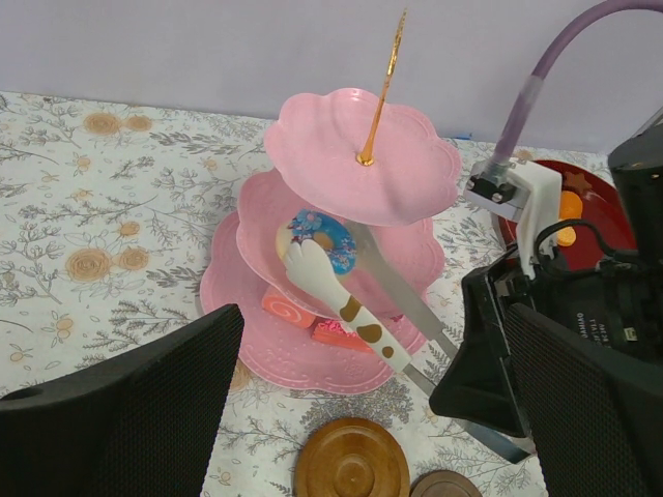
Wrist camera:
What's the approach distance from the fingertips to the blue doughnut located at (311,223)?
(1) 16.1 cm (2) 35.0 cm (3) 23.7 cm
1
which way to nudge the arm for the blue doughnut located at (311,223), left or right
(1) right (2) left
2
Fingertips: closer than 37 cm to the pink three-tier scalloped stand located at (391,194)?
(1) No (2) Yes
2
